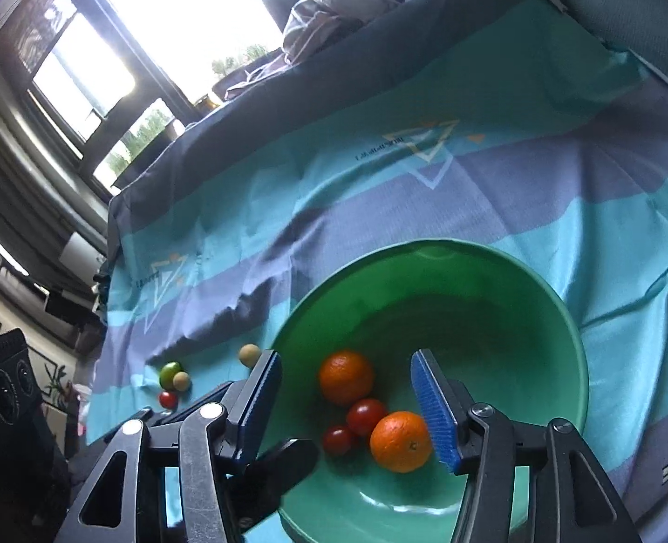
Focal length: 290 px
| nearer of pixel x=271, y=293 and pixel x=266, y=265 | pixel x=271, y=293 |
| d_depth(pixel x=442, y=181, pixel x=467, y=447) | 270mm |
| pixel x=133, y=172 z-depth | 1172mm |
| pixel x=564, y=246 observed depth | 200mm |
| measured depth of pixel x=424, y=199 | 329mm |
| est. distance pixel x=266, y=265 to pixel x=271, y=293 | 61mm |
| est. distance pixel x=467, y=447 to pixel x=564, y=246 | 233mm |
